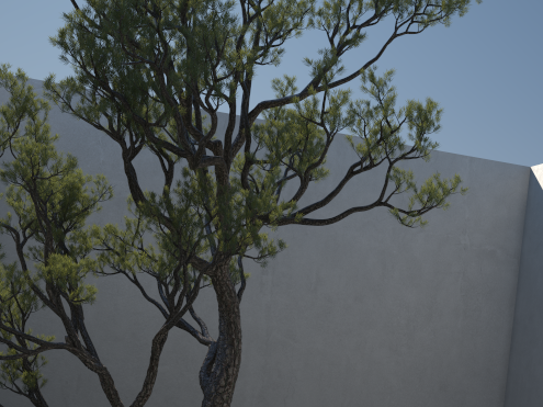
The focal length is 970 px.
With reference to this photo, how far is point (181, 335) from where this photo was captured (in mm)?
8158

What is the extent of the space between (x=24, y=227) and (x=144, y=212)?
33.1 inches

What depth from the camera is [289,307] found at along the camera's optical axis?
8365 millimetres

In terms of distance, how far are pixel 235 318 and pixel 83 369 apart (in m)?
3.01

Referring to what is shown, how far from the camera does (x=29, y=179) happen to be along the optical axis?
4634mm

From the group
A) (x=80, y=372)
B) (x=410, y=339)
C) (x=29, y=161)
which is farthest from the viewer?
(x=410, y=339)

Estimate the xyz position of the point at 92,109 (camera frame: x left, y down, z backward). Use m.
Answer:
(0.76, -0.39, -4.40)

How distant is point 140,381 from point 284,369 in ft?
3.98

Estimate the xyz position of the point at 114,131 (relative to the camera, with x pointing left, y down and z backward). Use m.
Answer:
(0.77, -0.35, -5.09)

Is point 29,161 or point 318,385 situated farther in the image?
point 318,385

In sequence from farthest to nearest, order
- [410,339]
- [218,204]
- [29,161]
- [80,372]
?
1. [410,339]
2. [80,372]
3. [218,204]
4. [29,161]

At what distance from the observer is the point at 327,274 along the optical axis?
8464mm

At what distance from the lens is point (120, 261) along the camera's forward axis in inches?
232

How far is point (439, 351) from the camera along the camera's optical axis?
862 centimetres

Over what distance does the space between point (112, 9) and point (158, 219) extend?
1.10m

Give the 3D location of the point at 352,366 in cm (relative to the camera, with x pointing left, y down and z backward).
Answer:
(-70, 143, -844)

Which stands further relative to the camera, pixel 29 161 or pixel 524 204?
pixel 524 204

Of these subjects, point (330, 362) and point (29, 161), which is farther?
point (330, 362)

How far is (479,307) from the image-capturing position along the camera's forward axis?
28.7 feet

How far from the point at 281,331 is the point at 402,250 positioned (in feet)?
4.31

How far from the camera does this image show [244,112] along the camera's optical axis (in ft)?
16.1

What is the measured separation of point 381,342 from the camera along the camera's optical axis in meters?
8.51

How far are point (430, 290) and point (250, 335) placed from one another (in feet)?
5.54
